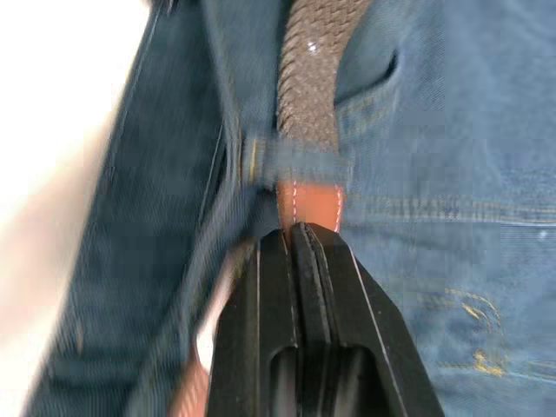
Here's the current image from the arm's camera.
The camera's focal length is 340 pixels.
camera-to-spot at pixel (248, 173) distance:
0.098 m.
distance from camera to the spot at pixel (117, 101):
0.137 m.
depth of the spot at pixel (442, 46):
0.164 m.
